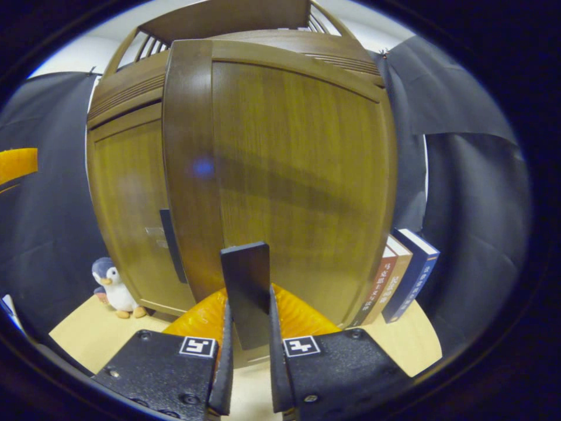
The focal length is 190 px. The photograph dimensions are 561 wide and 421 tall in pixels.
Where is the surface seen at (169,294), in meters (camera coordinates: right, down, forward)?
(-0.230, 0.207, 0.312)

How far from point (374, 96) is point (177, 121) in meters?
0.252

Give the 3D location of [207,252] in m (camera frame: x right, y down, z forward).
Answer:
(-0.063, 0.042, 0.149)

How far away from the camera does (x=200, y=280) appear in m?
0.146

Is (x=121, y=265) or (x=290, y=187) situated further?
(x=121, y=265)

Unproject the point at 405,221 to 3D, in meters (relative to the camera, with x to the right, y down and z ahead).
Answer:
(0.691, 0.060, 0.856)

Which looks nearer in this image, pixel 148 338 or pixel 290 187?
pixel 148 338

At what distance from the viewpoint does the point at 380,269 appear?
0.332 meters

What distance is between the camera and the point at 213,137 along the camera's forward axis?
13.8 centimetres

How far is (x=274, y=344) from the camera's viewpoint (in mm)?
67

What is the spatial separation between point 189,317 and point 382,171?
278mm

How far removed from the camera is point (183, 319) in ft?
0.276

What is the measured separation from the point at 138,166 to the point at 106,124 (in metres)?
0.136

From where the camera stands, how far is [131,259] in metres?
0.288

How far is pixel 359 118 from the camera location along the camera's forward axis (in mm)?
192

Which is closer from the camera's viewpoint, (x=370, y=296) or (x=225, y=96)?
(x=225, y=96)

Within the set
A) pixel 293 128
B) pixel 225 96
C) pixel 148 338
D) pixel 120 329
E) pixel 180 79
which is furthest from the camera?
pixel 120 329

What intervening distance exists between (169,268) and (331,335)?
0.320 m

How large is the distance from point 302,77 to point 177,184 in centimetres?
17.7

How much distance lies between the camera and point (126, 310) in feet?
1.142

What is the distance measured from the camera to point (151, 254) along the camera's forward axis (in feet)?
0.915

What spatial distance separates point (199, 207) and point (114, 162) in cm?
25.4

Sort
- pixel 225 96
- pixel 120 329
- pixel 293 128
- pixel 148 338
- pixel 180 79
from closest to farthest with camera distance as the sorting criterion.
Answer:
1. pixel 148 338
2. pixel 180 79
3. pixel 225 96
4. pixel 293 128
5. pixel 120 329
